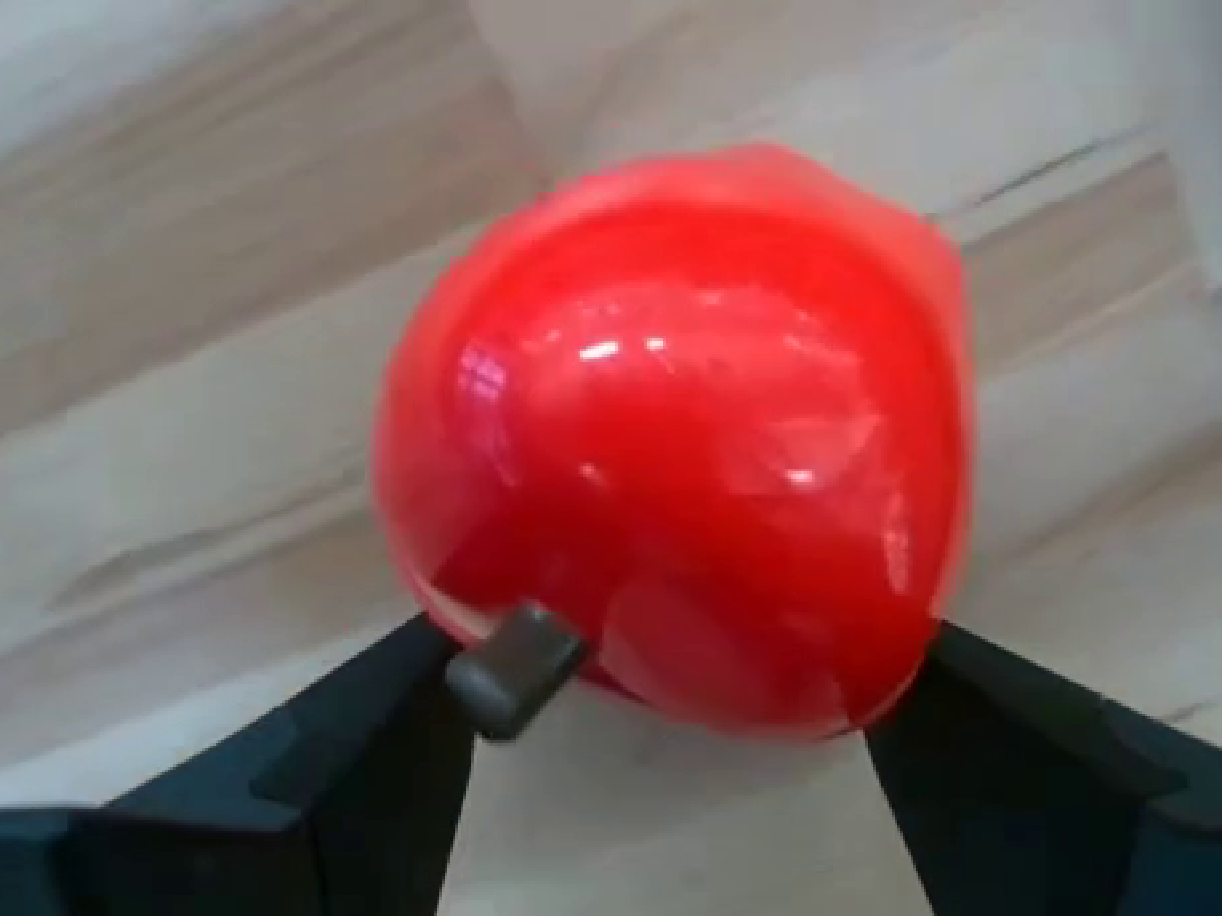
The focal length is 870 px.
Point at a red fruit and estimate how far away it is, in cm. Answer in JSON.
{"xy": [674, 438], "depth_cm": 7.0}
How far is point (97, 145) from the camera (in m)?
0.12
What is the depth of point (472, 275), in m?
0.08
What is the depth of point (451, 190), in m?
0.11
